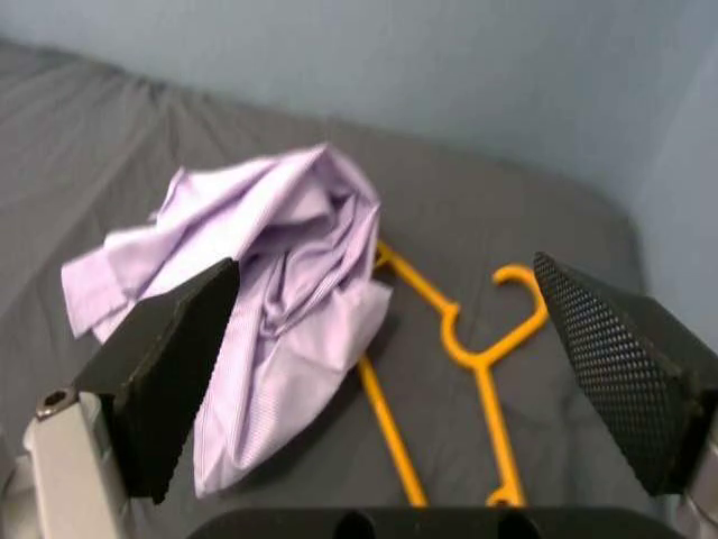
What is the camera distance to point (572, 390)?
0.339 metres

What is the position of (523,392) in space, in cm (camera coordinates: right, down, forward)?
(15.8, 8.5, 34.2)

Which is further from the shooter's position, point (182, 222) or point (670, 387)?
point (182, 222)

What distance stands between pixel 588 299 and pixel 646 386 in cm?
2.1

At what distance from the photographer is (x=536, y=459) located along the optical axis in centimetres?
31.3

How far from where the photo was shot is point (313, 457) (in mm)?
330

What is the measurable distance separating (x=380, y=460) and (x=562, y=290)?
25.8cm

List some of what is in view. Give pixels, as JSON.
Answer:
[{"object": "shirt", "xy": [269, 291]}]

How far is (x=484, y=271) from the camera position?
42.0 centimetres

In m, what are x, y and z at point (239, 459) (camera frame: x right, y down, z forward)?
(-0.092, 0.111, 0.286)

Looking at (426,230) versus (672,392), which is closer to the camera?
(672,392)

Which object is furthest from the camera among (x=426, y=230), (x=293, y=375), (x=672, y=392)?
(x=426, y=230)

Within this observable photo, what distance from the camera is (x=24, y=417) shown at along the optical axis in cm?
35.6

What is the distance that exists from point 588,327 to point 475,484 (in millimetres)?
256

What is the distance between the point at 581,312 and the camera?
0.307 feet

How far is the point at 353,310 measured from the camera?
1.073 ft

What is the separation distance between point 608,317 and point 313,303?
261mm

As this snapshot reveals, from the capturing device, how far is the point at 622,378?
8.1 cm
